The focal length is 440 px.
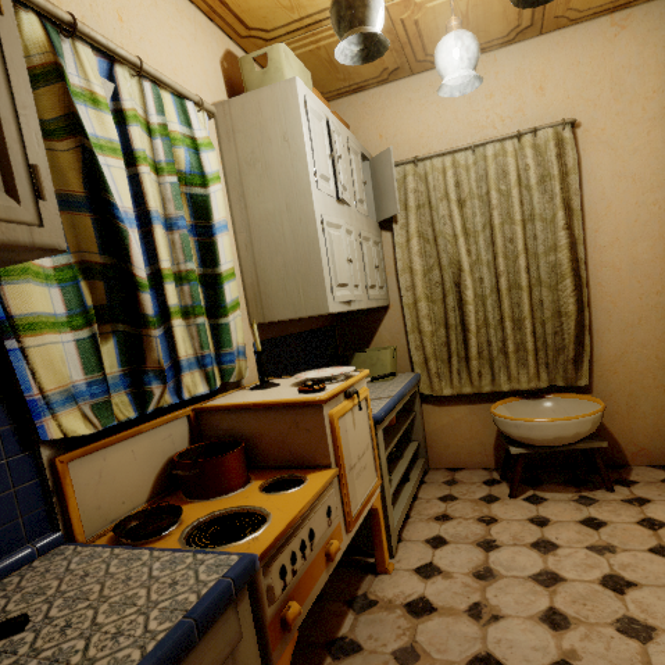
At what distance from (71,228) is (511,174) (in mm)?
2650

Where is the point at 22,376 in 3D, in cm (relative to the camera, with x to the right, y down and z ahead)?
(-83, 13, 122)

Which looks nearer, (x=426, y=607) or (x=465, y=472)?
(x=426, y=607)

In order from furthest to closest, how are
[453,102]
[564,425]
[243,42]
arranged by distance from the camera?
[453,102] > [243,42] > [564,425]

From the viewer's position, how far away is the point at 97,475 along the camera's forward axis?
1391 mm

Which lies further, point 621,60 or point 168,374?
point 621,60

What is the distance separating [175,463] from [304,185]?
1430 mm

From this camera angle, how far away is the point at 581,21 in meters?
2.93

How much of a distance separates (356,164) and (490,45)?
1186mm

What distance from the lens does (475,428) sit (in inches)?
132

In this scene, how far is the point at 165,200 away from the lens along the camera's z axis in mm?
1874

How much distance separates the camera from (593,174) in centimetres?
297

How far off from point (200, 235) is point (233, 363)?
0.58 meters

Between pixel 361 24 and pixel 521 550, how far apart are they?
243 centimetres

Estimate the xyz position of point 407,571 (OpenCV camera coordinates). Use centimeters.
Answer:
(39, 123, 216)

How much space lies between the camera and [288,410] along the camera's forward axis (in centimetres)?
170

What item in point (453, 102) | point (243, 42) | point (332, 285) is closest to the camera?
point (332, 285)

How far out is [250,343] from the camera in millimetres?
2429

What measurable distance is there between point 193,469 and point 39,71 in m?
1.30

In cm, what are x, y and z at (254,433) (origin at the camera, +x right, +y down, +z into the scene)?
(-31, 41, 176)

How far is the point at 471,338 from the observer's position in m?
3.17

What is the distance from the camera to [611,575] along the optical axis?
188 centimetres

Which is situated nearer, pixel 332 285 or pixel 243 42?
pixel 332 285
